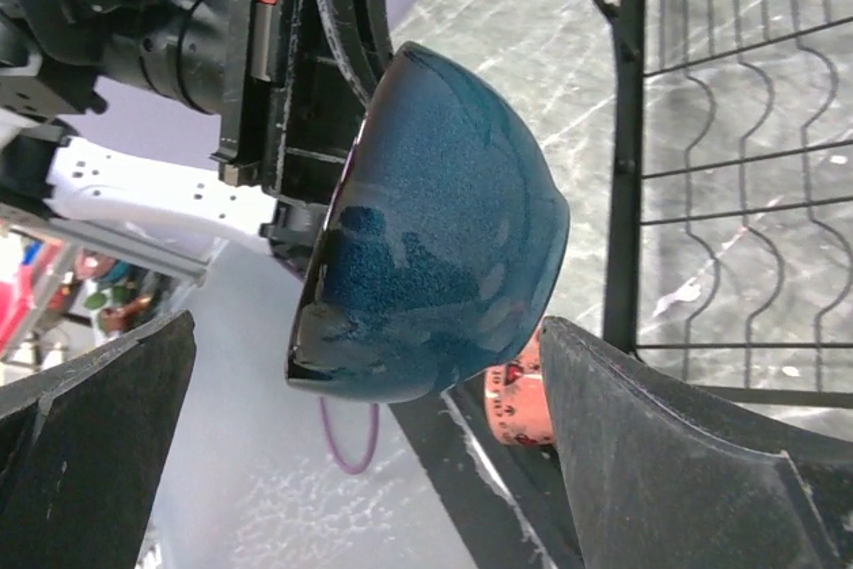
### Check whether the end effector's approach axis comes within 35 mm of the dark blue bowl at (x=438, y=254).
Yep.

